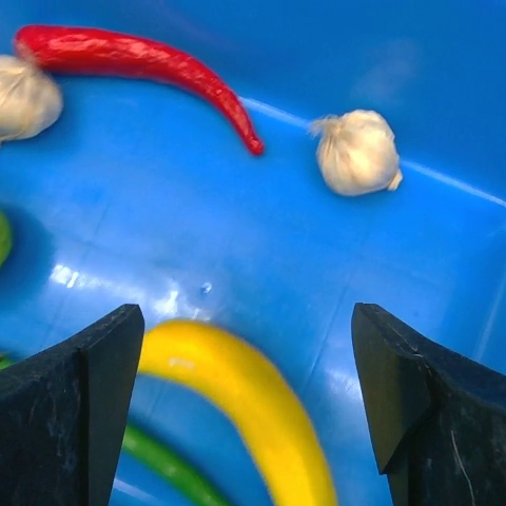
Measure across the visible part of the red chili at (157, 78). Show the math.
True size ≈ 13.8 cm
Opposite edges: (28, 26), (247, 114)
Size in pixels = sqrt((247 - 28)^2 + (114 - 26)^2) = 236 px
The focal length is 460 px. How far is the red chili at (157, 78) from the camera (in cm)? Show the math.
Depth = focal length * true size / size in pixels = 460 * 13.8 / 236 = 26.9 cm
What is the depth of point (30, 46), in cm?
26.1
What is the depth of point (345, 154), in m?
0.24
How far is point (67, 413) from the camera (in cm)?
9.2
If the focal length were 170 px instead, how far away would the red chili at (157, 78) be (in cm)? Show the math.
Depth = focal length * true size / size in pixels = 170 * 13.8 / 236 = 9.9 cm
